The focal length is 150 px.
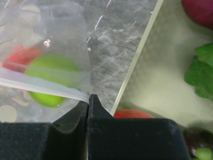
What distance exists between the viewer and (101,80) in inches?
11.44

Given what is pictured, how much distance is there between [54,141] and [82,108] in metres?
0.065

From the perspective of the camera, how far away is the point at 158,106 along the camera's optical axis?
0.288 metres

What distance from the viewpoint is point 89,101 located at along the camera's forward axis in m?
0.120

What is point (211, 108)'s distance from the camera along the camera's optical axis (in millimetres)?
277

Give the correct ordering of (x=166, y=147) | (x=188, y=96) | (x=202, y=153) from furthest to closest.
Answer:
(x=188, y=96) > (x=202, y=153) > (x=166, y=147)

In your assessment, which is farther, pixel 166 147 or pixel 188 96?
pixel 188 96

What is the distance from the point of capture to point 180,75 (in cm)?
26.7

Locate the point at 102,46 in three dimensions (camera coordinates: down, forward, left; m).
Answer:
(-0.060, 0.272, 0.007)

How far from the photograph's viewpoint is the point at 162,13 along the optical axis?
244mm

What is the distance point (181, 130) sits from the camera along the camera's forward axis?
295 millimetres

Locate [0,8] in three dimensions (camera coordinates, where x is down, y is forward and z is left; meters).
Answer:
(-0.138, 0.274, 0.204)

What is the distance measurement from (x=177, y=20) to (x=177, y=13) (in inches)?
0.43

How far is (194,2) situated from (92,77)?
19.3cm

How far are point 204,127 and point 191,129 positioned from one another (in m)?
0.033

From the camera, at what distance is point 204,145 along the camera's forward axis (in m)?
0.242

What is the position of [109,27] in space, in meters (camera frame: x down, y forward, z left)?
(-0.091, 0.261, -0.005)

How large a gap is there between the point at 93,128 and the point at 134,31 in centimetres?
24.9

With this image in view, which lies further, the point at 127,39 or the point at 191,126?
the point at 191,126

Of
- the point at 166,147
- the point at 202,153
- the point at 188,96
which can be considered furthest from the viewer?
the point at 188,96

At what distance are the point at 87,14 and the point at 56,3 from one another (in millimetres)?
59

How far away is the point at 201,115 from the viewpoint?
28.3cm

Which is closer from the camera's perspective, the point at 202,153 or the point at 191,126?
the point at 202,153
